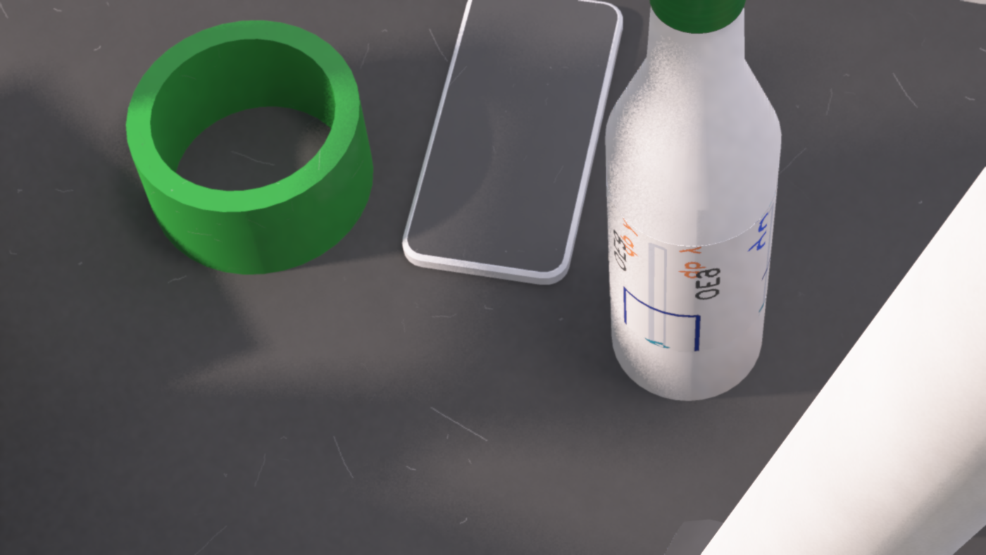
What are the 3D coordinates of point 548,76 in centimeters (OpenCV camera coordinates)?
(2.4, -8.7, 87.1)

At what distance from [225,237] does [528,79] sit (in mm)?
152

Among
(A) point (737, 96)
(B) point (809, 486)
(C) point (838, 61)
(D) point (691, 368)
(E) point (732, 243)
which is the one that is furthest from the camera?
(C) point (838, 61)

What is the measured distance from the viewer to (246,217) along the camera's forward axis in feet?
2.631

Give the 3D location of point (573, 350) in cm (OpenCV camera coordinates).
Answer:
(3.2, 2.9, 81.0)

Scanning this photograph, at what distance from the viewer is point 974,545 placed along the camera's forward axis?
75.6cm

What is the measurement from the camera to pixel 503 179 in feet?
2.773

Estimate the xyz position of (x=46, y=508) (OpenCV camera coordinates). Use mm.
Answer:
(-174, 90, 790)

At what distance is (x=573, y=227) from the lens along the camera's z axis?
83.2cm

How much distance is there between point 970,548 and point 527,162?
0.240 m

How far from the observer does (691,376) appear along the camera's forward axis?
0.778 m

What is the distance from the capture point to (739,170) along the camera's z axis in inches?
26.44

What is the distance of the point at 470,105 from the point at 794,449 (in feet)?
1.375

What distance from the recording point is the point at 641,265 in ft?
2.363

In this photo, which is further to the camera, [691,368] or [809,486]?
[691,368]

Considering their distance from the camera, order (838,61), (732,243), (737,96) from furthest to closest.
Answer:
(838,61) → (732,243) → (737,96)

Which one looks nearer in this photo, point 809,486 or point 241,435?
point 809,486

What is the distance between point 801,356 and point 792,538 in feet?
1.070

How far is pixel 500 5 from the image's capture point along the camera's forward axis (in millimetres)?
893

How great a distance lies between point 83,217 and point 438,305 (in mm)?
160

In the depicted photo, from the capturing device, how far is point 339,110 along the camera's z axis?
2.689 ft

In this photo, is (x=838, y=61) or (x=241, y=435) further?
(x=838, y=61)
